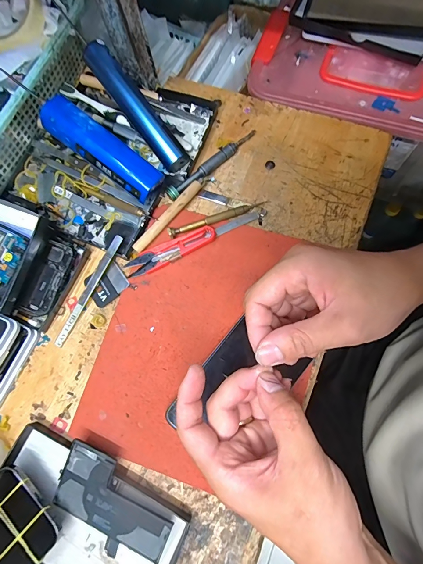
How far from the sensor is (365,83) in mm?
419

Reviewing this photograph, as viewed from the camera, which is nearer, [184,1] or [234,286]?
[234,286]

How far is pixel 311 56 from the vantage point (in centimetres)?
44.3

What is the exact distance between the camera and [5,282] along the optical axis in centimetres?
30.5

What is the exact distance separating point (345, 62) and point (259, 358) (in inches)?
16.54

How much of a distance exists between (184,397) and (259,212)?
21.3cm

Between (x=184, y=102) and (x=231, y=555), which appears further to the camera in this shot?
(x=184, y=102)

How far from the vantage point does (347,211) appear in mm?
348

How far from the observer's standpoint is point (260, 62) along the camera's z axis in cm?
44.1

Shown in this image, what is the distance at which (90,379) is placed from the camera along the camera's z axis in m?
0.324

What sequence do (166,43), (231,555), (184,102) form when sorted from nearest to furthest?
(231,555) → (184,102) → (166,43)

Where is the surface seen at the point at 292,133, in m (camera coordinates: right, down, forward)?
(0.094, -0.173, 0.377)

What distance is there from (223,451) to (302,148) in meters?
0.322

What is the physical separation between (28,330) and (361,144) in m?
0.409

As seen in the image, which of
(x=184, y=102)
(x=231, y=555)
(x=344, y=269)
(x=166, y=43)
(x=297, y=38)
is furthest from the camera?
(x=166, y=43)

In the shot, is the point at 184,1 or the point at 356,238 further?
the point at 184,1

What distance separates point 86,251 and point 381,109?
40.3cm

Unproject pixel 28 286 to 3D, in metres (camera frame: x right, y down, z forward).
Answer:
(-0.191, 0.004, 0.339)

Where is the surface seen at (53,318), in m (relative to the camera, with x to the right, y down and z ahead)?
(-0.168, 0.039, 0.346)

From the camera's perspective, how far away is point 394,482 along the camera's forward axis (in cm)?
33.4

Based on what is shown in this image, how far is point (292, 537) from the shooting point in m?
0.191

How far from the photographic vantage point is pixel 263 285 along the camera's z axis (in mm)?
225

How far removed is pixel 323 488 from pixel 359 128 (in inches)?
14.14
